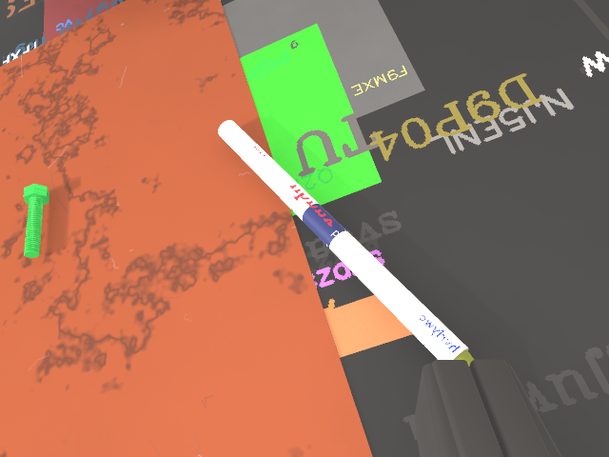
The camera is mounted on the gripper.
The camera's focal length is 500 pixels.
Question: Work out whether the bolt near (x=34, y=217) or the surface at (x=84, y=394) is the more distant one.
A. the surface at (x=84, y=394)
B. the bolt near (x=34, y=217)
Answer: B. the bolt near (x=34, y=217)

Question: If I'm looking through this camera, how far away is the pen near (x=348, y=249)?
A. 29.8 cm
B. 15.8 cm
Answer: B. 15.8 cm

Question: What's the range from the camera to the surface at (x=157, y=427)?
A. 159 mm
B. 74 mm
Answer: A. 159 mm

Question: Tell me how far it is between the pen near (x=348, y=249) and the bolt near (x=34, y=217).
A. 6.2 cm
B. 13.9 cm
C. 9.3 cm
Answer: B. 13.9 cm

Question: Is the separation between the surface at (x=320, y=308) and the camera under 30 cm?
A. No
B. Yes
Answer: B. Yes

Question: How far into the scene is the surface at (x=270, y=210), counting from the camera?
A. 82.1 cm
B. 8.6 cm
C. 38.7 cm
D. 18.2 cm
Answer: D. 18.2 cm

